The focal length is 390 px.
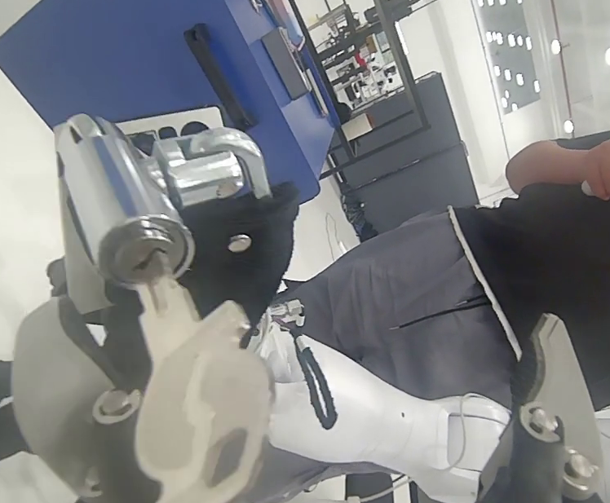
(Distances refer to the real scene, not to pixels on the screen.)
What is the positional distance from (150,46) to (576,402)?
621 millimetres

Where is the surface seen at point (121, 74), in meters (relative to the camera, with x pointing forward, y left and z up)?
(0.571, 0.250, 0.240)

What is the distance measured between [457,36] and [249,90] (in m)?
6.165

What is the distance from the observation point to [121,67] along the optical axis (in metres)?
0.567

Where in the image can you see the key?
[203,422]

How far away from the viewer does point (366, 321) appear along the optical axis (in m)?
0.679

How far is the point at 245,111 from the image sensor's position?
1.890ft

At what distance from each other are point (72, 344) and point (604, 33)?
7.003 m

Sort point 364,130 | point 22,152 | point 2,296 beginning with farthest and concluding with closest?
point 364,130, point 22,152, point 2,296

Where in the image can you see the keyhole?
(146, 264)

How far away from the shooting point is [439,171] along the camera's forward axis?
4394mm

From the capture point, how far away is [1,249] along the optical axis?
0.323m

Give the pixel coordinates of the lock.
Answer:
(99, 185)

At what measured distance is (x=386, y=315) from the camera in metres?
0.666

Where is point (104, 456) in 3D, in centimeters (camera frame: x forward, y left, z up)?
(7.1, 3.8, -3.8)

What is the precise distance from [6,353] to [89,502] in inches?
11.02

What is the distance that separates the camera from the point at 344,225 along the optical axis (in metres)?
4.641

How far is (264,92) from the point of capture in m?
0.576

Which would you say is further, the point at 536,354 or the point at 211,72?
the point at 211,72

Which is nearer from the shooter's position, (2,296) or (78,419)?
(78,419)
